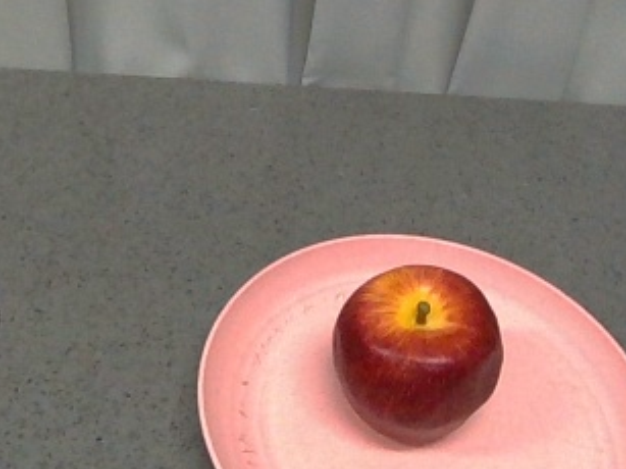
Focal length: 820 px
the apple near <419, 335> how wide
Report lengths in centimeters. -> approximately 8 centimetres
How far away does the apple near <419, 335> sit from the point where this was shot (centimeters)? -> approximately 37 centimetres
